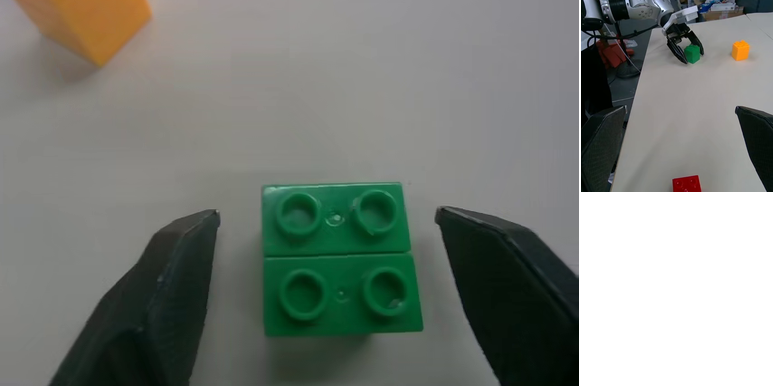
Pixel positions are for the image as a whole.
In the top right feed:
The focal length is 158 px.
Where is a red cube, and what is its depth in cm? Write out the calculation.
Position in the image: (687, 185)
Opposite edges: (672, 183), (699, 183)
Span in the image = 699 − 672 = 27 px
Actual span ≈ 3.2 cm
Distance = focal length × actual span / span in the image = 158 × 3.2 / 27 = 18.7 cm
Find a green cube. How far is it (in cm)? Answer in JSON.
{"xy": [691, 53], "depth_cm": 40.7}
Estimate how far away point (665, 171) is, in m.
0.22
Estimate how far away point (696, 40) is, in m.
0.44
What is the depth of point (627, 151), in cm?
25.5
